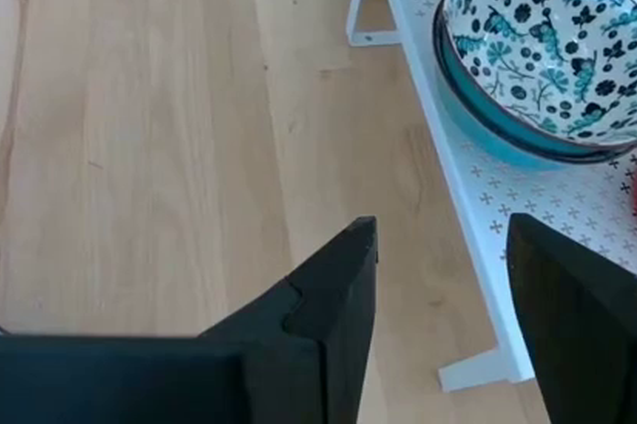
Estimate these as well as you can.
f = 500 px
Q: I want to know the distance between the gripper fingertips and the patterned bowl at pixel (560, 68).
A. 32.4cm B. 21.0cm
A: B.
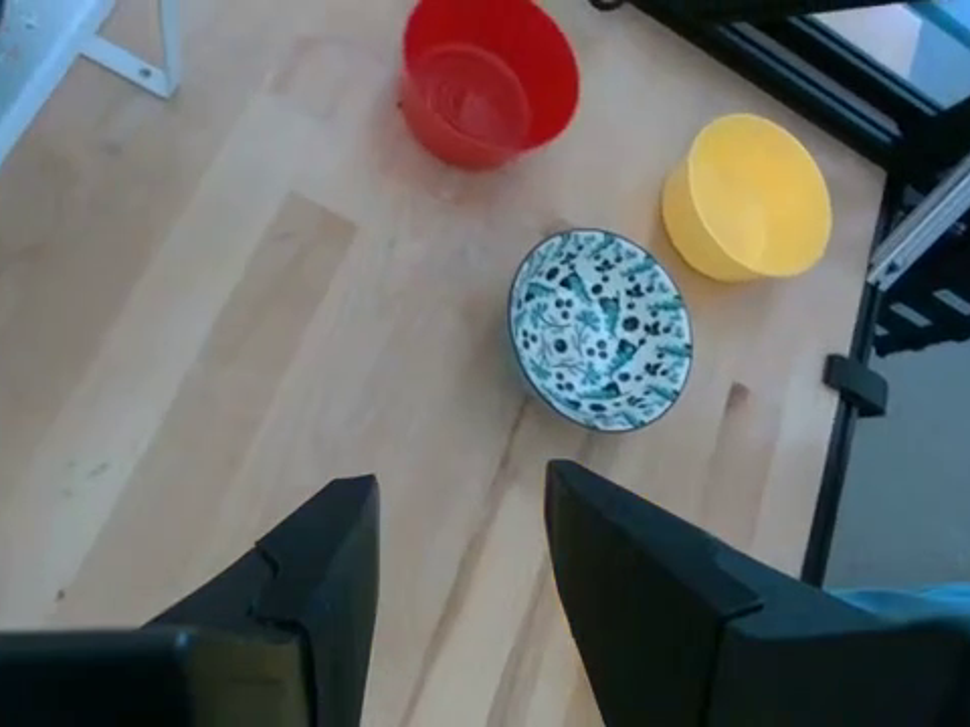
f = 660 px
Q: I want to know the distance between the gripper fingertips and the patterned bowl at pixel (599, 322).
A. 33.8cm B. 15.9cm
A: A.
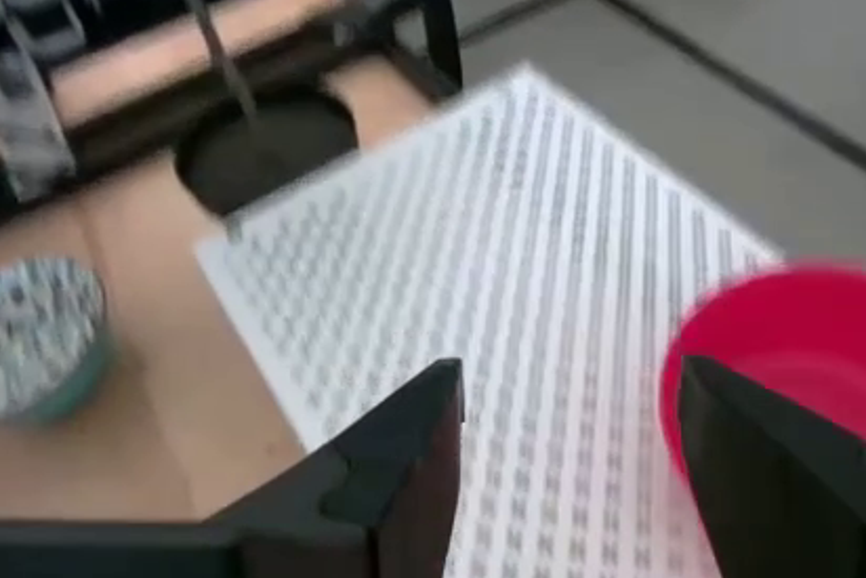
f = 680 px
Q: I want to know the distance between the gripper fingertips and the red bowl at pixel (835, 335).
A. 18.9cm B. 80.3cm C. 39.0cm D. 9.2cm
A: A.
